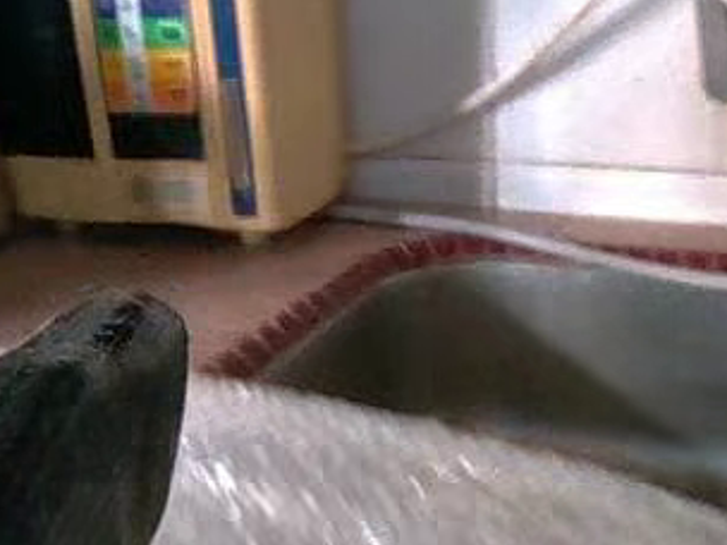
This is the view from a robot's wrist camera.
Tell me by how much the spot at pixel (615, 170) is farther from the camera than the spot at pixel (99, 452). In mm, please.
Around 615 mm deeper.
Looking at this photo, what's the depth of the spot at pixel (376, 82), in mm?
Roughly 742 mm.
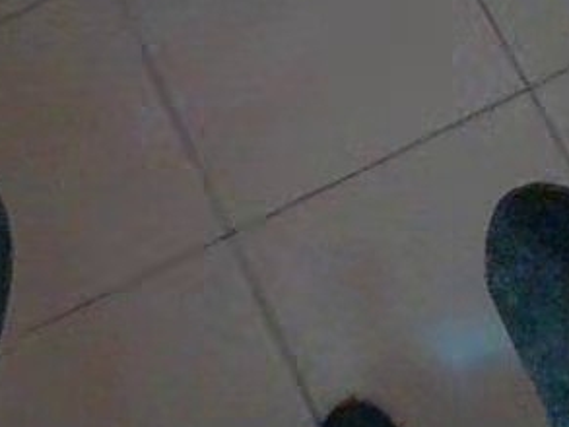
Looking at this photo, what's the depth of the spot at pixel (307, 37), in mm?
Roughly 720 mm.
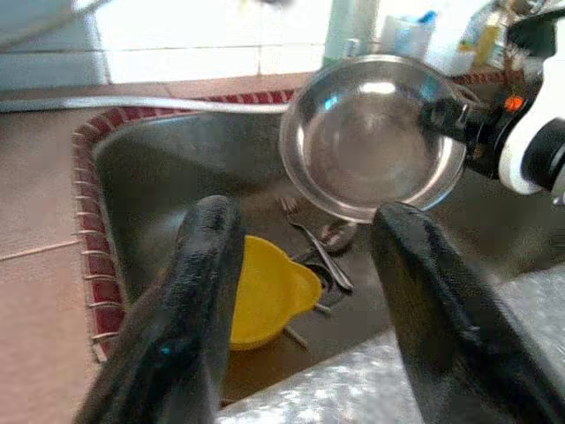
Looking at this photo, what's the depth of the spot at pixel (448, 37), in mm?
Roughly 541 mm.
